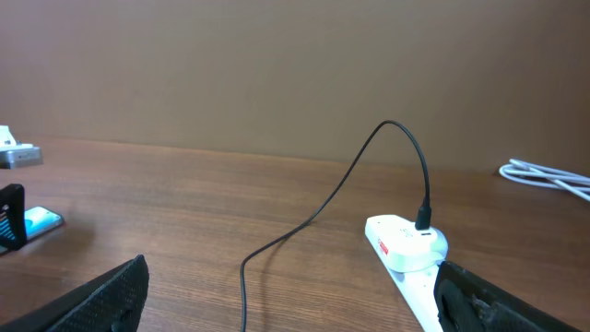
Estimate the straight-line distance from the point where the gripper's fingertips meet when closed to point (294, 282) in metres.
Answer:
0.254

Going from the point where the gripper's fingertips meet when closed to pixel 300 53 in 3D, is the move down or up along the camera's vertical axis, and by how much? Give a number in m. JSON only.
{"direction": "up", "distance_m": 0.240}

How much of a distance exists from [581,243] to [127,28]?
2.695ft

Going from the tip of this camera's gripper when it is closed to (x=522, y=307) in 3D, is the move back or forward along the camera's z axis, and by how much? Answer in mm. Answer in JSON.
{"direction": "back", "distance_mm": 31}

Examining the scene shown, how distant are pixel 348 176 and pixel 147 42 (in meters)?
0.471

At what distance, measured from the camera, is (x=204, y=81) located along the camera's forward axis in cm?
60.0

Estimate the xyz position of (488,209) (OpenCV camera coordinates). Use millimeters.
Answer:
(309, 70, 467)

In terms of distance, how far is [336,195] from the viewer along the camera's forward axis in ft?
1.647

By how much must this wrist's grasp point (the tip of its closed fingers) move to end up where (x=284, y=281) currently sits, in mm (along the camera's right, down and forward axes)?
(-8, 94, 235)

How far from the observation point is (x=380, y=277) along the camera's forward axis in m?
0.340

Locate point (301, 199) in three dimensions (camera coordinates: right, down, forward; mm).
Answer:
(16, 56, 485)

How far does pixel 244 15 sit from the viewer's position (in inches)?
21.04

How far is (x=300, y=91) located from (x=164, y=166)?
302mm

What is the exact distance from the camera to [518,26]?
18.65 inches

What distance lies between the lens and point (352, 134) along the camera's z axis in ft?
1.962

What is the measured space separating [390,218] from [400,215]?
0.214 feet

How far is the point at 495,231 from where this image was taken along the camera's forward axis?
0.419m

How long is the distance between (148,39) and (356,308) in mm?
592

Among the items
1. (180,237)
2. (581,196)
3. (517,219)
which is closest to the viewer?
(180,237)

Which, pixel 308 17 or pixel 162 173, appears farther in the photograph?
pixel 162 173

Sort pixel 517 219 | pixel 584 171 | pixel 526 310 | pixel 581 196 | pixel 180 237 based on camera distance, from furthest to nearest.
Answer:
pixel 584 171, pixel 581 196, pixel 517 219, pixel 180 237, pixel 526 310

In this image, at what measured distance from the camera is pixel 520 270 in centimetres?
35.1

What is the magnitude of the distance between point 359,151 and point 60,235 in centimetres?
51.0

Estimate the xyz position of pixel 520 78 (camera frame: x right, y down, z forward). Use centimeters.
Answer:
(39.0, -14.8, 50.6)

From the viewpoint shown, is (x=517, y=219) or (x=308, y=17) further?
(x=308, y=17)

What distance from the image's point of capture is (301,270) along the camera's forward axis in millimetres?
346
